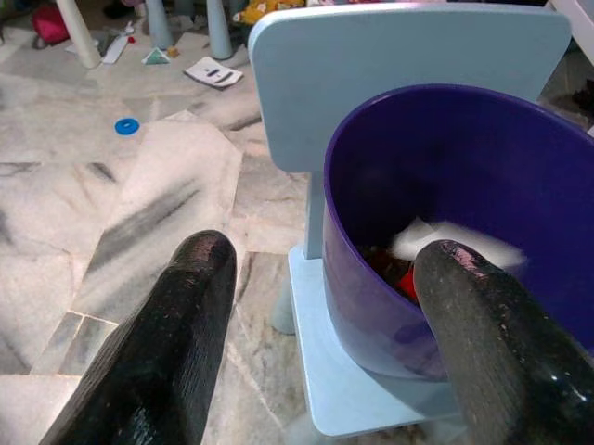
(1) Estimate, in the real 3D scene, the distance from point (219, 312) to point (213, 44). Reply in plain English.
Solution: I get 1480 millimeters.
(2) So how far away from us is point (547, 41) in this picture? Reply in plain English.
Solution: 429 millimeters, roughly.
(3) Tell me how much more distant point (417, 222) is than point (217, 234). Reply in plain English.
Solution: That's about 413 millimeters.
